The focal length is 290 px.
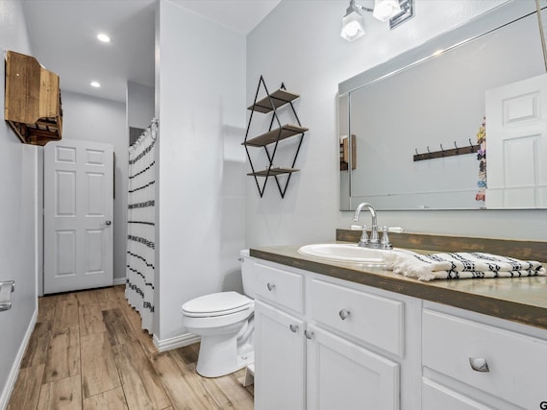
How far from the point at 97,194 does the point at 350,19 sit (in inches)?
151

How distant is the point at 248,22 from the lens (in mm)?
2492

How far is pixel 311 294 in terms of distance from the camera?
107 centimetres

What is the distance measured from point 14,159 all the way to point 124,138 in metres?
2.72

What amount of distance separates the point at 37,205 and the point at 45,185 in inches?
29.4

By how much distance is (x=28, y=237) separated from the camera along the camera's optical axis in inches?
95.7

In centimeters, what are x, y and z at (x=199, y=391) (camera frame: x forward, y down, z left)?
(170, 109, 43)

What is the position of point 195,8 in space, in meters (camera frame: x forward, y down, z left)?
(2.32, -1.57, 0.62)

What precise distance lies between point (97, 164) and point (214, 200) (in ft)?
8.11

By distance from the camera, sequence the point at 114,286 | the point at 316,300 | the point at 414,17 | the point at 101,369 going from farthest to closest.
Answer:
the point at 114,286, the point at 101,369, the point at 414,17, the point at 316,300

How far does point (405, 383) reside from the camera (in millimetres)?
780

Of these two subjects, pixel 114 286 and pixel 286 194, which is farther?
pixel 114 286

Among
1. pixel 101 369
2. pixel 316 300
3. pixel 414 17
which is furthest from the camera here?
pixel 101 369

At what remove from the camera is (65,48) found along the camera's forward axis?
3005mm

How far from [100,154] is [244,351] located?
340cm

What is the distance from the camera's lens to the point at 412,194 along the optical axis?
1387mm

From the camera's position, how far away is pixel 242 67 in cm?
266

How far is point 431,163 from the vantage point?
52.0 inches

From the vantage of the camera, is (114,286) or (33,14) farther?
(114,286)

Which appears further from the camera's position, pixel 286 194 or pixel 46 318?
pixel 46 318

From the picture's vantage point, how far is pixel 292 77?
2.10 meters

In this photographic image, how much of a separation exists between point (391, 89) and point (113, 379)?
2.34 meters

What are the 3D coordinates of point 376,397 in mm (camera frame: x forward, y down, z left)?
(844, 563, -302)
